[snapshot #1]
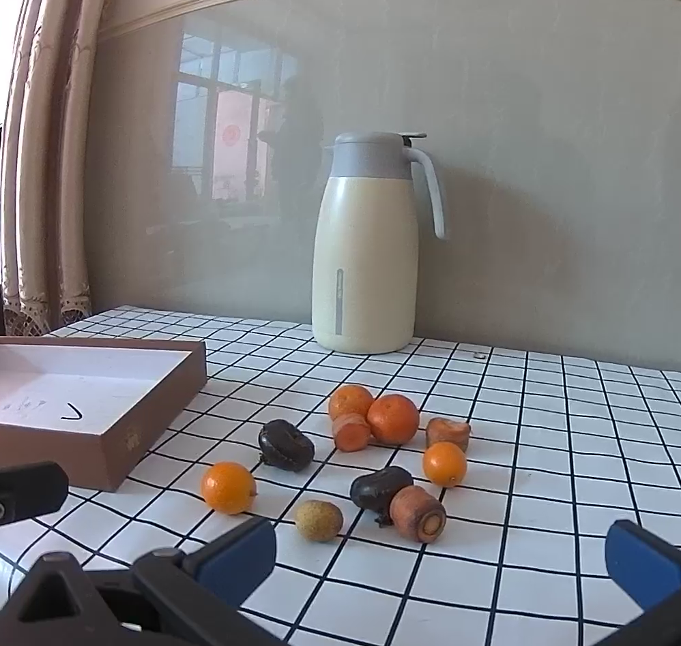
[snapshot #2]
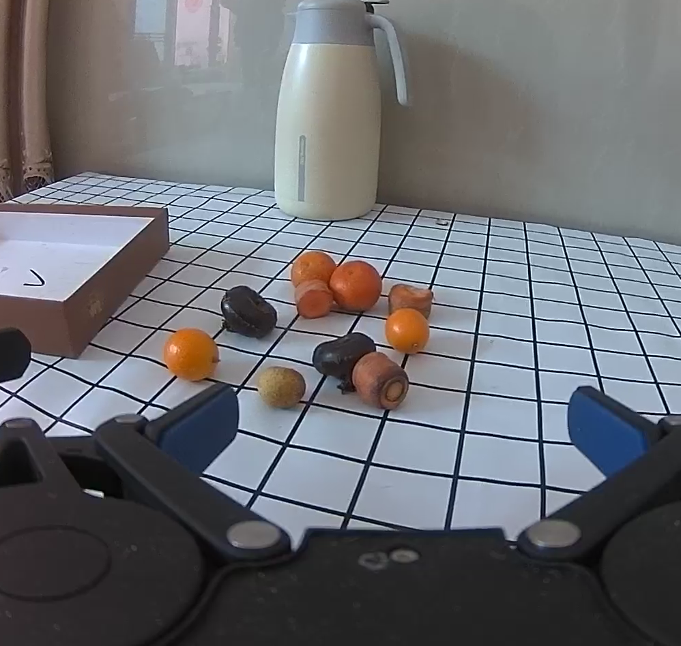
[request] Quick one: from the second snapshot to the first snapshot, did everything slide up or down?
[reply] Down
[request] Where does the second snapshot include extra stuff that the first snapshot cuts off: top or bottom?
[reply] Bottom
